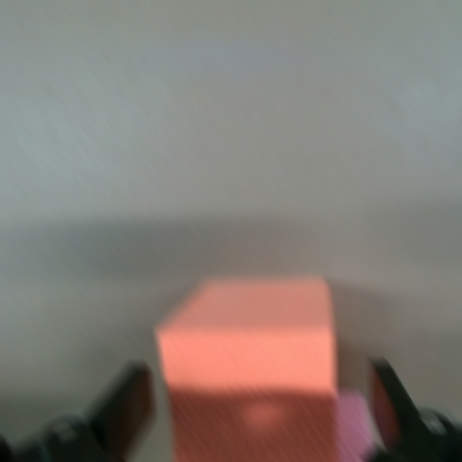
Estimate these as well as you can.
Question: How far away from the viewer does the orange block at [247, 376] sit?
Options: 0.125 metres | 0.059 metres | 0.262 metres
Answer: 0.125 metres

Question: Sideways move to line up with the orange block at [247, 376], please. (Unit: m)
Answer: 0.003 metres left.

